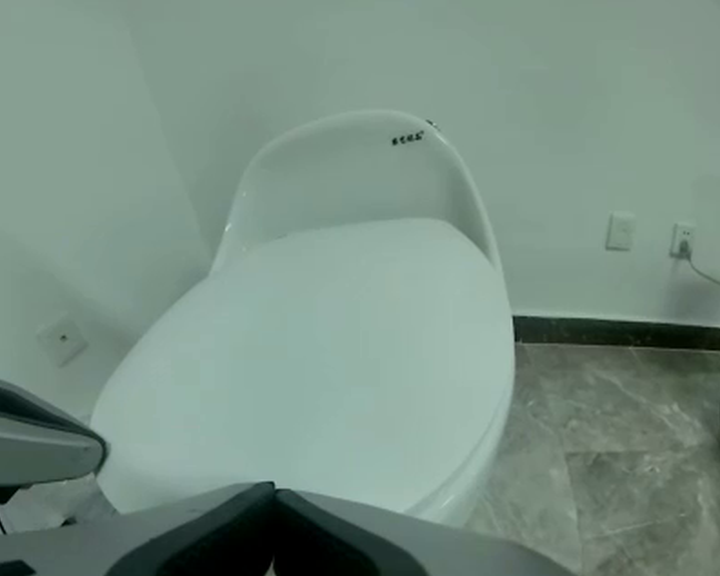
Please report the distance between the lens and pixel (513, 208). 66.9 centimetres
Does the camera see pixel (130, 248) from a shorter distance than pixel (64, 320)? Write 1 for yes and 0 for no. 0
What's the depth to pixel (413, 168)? 40.5 centimetres
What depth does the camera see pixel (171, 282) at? 67.6 centimetres
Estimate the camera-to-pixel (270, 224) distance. 44.7 centimetres
